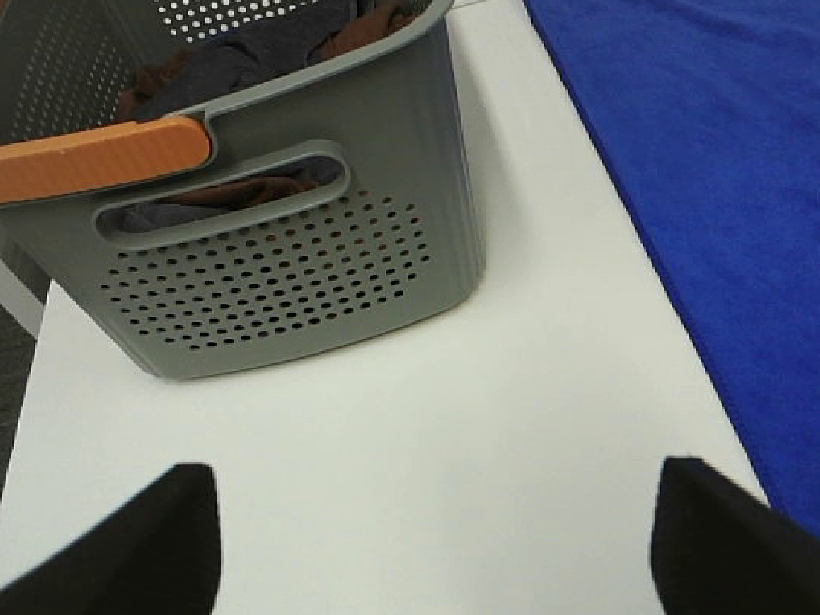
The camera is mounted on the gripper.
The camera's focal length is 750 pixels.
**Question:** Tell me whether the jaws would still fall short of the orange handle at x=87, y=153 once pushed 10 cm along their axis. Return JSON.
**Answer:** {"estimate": true}

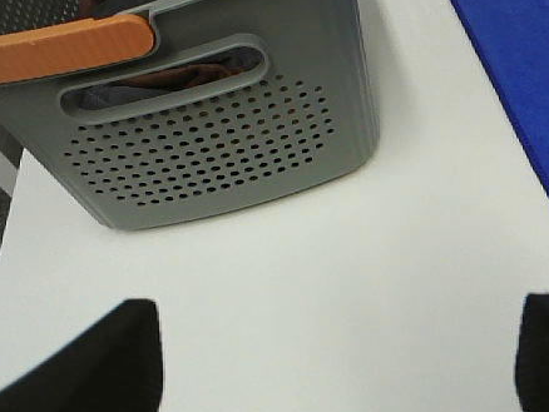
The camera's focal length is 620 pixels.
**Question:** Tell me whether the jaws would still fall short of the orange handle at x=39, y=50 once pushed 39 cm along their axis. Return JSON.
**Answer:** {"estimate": false}

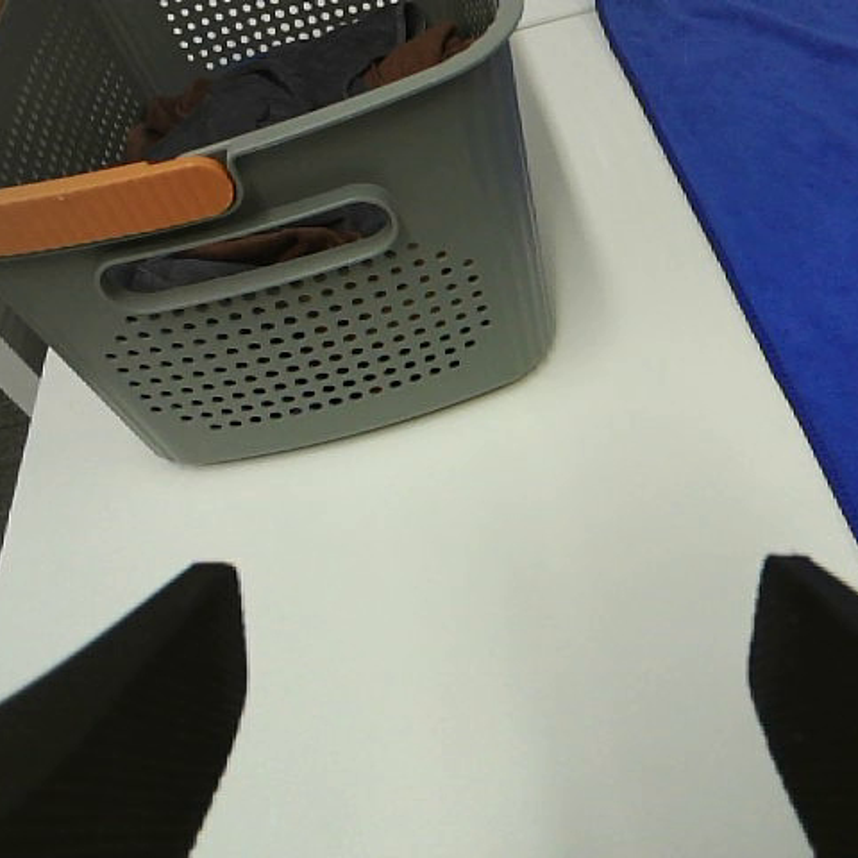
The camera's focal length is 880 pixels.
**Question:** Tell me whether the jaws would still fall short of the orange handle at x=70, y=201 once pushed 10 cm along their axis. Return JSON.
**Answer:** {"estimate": true}

